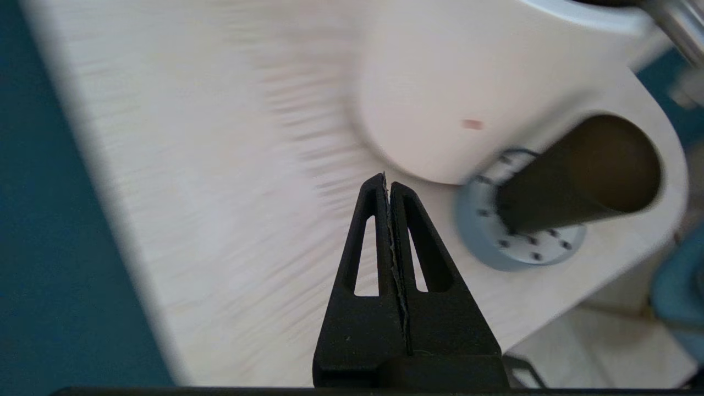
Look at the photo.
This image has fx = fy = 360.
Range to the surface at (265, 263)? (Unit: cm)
approximately 35.8 centimeters
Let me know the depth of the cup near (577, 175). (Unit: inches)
approximately 10.2 inches
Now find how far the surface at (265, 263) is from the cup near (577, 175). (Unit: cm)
approximately 28.1 centimeters
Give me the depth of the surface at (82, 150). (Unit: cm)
approximately 37.2 centimeters
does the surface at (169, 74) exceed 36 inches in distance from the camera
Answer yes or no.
no
